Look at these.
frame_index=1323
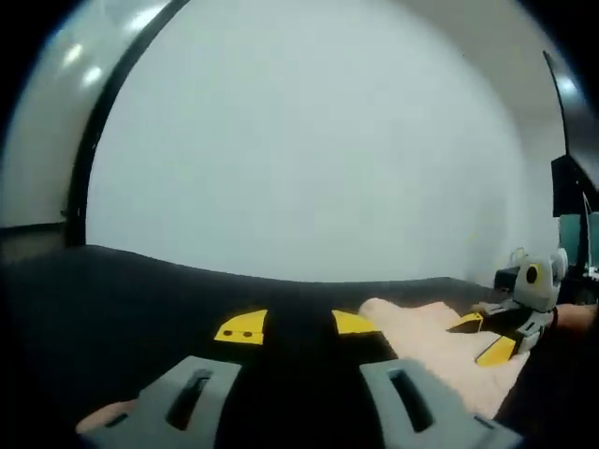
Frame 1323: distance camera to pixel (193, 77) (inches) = 14.1
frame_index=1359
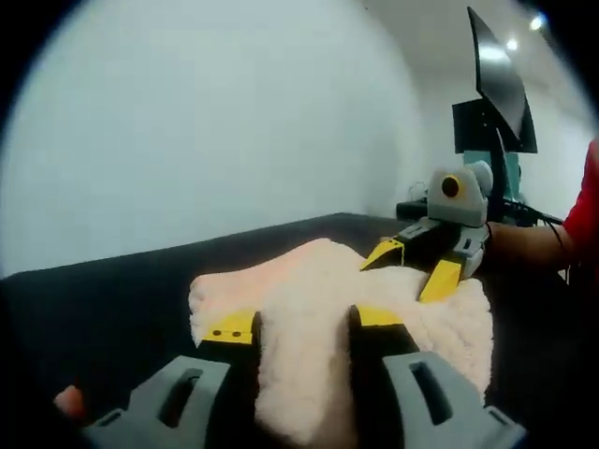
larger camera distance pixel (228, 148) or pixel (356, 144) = pixel (356, 144)
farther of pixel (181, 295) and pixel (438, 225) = pixel (438, 225)
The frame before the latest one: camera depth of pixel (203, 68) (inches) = 14.3
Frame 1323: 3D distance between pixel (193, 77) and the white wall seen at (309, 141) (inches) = 15.0
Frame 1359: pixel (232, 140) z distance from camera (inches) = 15.5
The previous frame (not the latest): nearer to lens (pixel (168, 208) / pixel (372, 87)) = pixel (168, 208)
